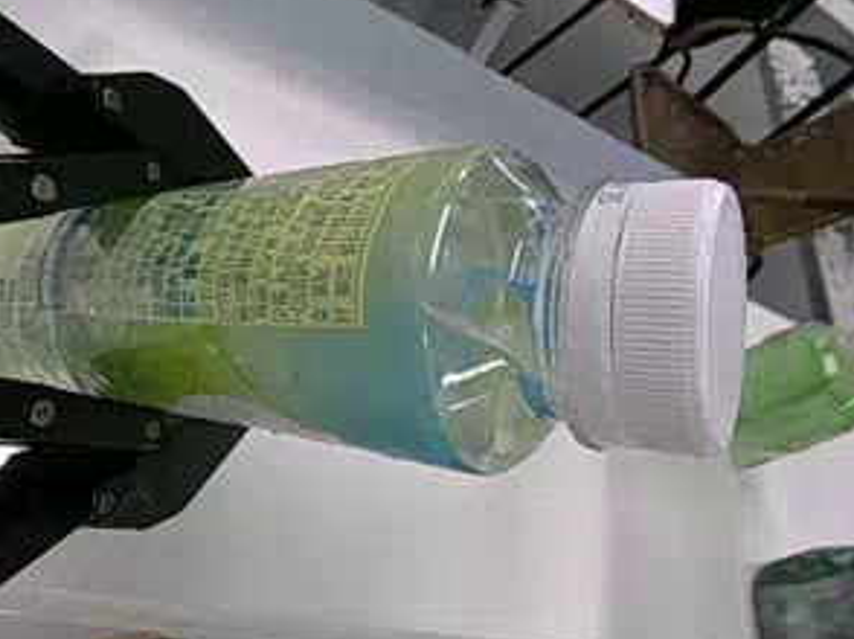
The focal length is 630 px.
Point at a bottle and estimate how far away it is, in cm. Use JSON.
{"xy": [817, 370], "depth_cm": 31.9}
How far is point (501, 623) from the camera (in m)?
0.30
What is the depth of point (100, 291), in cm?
11.9
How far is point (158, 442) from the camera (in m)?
0.12
